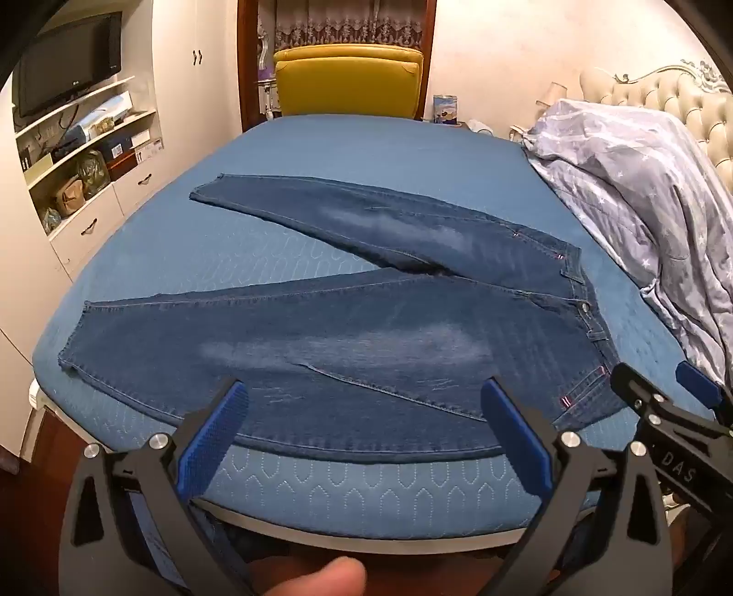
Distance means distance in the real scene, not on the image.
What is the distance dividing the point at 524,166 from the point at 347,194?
911 millimetres

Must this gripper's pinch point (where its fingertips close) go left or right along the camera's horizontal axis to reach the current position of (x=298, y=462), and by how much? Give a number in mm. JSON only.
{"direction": "left", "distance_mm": 67}

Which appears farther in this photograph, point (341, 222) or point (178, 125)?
point (178, 125)

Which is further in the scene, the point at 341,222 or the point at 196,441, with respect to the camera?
the point at 341,222

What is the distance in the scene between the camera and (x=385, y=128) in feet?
3.748

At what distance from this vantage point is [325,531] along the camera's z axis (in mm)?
206

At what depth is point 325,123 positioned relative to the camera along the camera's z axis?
1205 mm

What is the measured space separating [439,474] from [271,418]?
0.605 feet

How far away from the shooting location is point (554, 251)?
0.494 meters

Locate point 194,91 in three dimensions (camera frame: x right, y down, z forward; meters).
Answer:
(-1.253, -1.548, 1.333)

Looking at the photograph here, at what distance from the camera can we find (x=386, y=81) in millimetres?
1199

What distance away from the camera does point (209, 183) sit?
2.134 ft

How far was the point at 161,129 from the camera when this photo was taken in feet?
3.936

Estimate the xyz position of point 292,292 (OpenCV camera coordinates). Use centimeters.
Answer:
(-10.2, -1.3, 39.2)

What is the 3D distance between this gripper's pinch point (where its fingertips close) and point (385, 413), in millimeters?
175

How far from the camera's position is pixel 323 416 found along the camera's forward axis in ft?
0.904

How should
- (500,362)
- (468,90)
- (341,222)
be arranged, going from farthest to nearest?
(468,90) > (341,222) > (500,362)

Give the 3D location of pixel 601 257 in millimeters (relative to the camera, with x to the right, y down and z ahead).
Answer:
(632, -118, 547)

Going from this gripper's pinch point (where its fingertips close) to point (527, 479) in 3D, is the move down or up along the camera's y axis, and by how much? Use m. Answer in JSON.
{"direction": "down", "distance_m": 0.021}

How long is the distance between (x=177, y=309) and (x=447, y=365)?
389 millimetres

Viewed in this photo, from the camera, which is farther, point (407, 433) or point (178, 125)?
point (178, 125)

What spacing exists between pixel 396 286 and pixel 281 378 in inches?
8.15

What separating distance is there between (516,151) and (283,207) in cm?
132.3

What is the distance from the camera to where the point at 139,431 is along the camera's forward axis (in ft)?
0.759

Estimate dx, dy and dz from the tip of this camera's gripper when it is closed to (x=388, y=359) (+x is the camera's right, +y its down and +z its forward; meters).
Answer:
(0.028, 0.033, 0.197)

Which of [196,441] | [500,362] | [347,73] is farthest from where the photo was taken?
[347,73]

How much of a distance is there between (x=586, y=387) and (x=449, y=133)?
1372 millimetres
